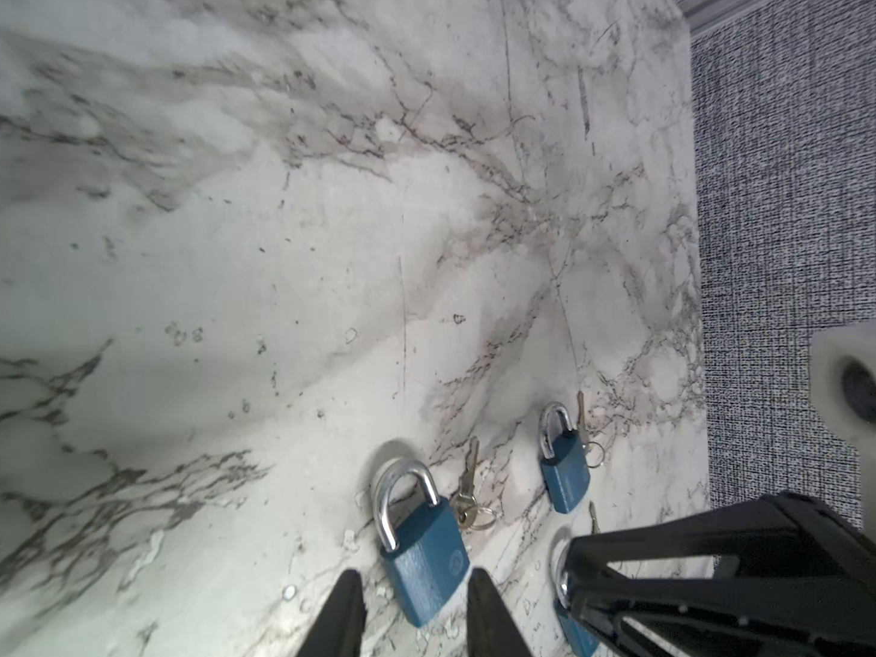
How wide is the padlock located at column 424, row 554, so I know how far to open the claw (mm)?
36
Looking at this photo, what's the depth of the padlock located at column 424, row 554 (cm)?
16.6
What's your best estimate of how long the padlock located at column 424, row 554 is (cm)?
6.1
